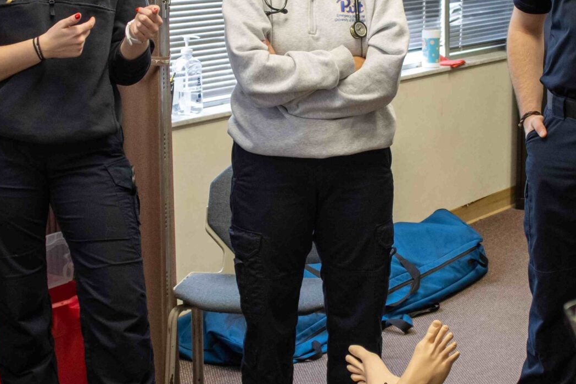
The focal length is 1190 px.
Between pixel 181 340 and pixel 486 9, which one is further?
pixel 486 9

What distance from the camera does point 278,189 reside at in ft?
9.45

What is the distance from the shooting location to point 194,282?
11.1ft

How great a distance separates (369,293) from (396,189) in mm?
2235

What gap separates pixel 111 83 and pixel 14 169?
0.34 metres

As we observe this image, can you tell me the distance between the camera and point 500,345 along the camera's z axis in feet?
13.4

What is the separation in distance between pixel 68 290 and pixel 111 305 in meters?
0.43

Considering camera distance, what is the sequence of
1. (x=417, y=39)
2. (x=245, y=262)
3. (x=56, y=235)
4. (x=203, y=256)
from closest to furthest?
(x=245, y=262) < (x=56, y=235) < (x=203, y=256) < (x=417, y=39)

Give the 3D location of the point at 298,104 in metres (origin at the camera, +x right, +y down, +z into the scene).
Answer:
(0.03, -0.21, 2.85)

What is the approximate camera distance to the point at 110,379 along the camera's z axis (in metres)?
3.01

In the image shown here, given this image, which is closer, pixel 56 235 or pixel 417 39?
pixel 56 235

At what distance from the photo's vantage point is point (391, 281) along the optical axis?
4518 mm

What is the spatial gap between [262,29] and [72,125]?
52 centimetres

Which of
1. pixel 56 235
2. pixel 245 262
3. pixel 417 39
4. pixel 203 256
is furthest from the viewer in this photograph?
pixel 417 39

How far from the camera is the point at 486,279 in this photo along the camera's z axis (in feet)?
15.9

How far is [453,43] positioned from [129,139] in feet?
9.13

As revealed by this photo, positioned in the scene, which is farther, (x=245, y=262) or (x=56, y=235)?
(x=56, y=235)

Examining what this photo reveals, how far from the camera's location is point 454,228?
5.03 m

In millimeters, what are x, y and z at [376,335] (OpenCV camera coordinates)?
(225, 366, 3041)

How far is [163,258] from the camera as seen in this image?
336cm

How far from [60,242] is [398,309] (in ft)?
4.60

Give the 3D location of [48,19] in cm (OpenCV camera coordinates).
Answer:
(-59, -42, 290)

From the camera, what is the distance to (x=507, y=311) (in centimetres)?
444
